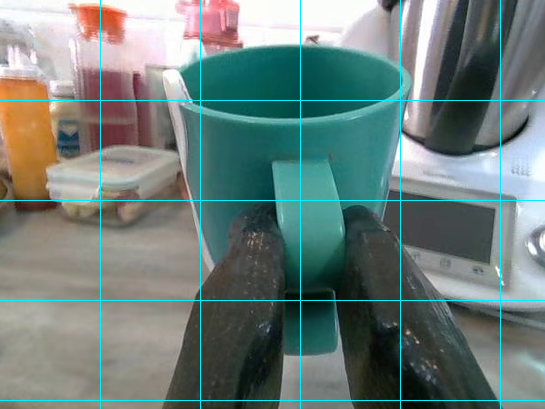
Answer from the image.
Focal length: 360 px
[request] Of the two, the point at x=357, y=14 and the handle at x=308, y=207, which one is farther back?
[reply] point at x=357, y=14
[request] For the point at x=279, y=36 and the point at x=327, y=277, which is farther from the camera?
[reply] point at x=279, y=36
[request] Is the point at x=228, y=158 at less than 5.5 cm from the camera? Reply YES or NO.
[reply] NO
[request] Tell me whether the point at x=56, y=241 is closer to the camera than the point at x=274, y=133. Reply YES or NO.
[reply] NO
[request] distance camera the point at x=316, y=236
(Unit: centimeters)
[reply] 8
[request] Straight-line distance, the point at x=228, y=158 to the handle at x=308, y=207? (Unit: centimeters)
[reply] 3
